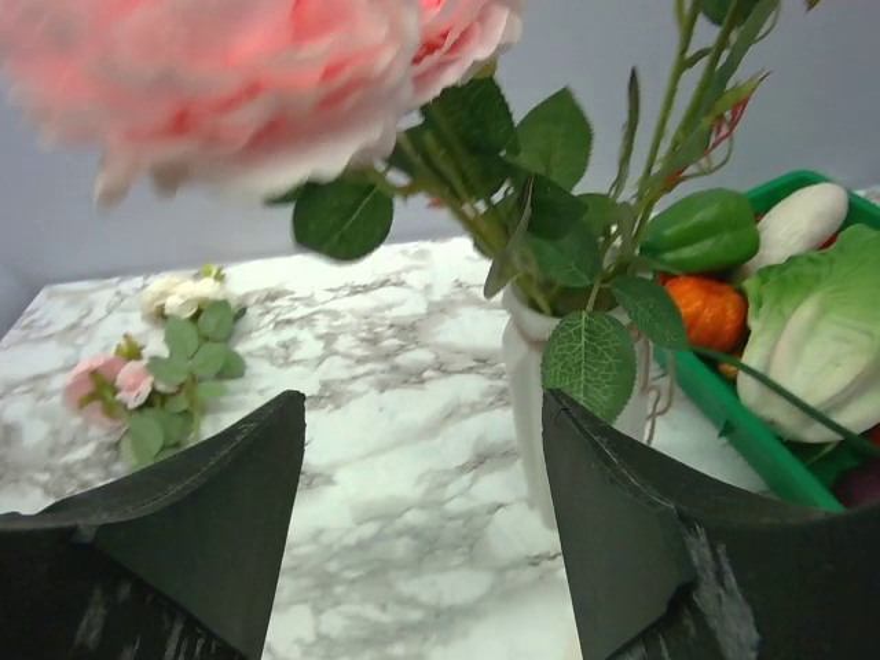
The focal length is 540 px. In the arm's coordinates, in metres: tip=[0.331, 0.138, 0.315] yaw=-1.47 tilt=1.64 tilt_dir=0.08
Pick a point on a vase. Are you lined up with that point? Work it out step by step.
Vase: at (527, 333)
Spot straight below the gripper: (421, 404)
Gap right in the picture ≈ 0.031 m
Gap up in the picture ≈ 0.090 m
Picture right, in the arm's axes = (cos(yaw), sin(yaw)) = (cos(-1.47), sin(-1.47)) = (0.101, -0.995)
Picture up, in the arm's axes = (-sin(yaw), cos(yaw)) = (0.995, 0.101)
Move = gap right · picture right + gap up · picture up = 0.031 · (0.101, -0.995) + 0.090 · (0.995, 0.101) = (0.093, -0.022) m
New position = tip + move = (0.331, 0.138) + (0.093, -0.022) = (0.424, 0.116) m
Distance to move = √(0.093² + (-0.022)²) = 0.096 m
Lined up (within 0.02 m)? 0.096 ≥ 0.02, so no
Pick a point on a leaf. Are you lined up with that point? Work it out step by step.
Leaf: at (587, 363)
Spot straight below the gripper: (421, 404)
Gap right in the picture ≈ 0.053 m
Gap up in the picture ≈ 0.053 m
Picture right, in the arm's axes = (cos(yaw), sin(yaw)) = (cos(-1.47), sin(-1.47)) = (0.101, -0.995)
Picture up, in the arm's axes = (-sin(yaw), cos(yaw)) = (0.995, 0.101)
Move = gap right · picture right + gap up · picture up = 0.053 · (0.101, -0.995) + 0.053 · (0.995, 0.101) = (0.058, -0.047) m
New position = tip + move = (0.331, 0.138) + (0.058, -0.047) = (0.389, 0.091) m
Distance to move = √(0.058² + (-0.047)²) = 0.075 m
Lined up (within 0.02 m)? 0.075 ≥ 0.02, so no
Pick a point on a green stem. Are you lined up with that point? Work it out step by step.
Green stem: at (860, 446)
Spot straight below the gripper: (421, 404)
Gap right in the picture ≈ 0.232 m
Gap up in the picture ≈ 0.101 m, ignoring height (the point only appears below the landing spot because of the viewpoint)
Picture right, in the arm's axes = (cos(yaw), sin(yaw)) = (cos(-1.47), sin(-1.47)) = (0.101, -0.995)
Picture up, in the arm's axes = (-sin(yaw), cos(yaw)) = (0.995, 0.101)
Move = gap right · picture right + gap up · picture up = 0.232 · (0.101, -0.995) + 0.101 · (0.995, 0.101) = (0.124, -0.221) m
New position = tip + move = (0.331, 0.138) + (0.124, -0.221) = (0.455, -0.083) m
Distance to move = √(0.124² + (-0.221)²) = 0.253 m
Lined up (within 0.02 m)? 0.253 ≥ 0.02, so no
